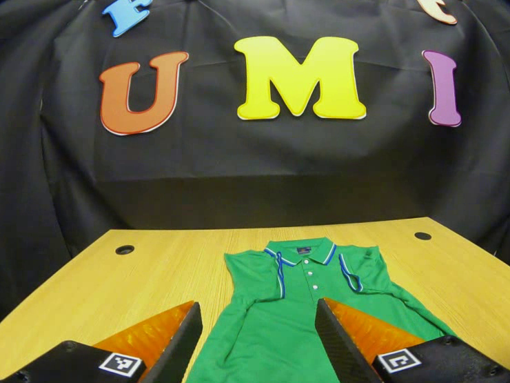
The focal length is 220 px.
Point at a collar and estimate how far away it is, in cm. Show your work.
Position in the image: (322, 246)
Edge pixels: (267, 252), (335, 251)
Size in pixels = √((335 − 267)² + (252 − 251)²) = 68 px
True size ≈ 16.8 cm
Distance from the camera = focal length × true size / size in pixels = 220 × 16.8 / 68 = 54.4 cm
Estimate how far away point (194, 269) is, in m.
0.49
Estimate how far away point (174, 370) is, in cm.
7.0
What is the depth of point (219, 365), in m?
0.23
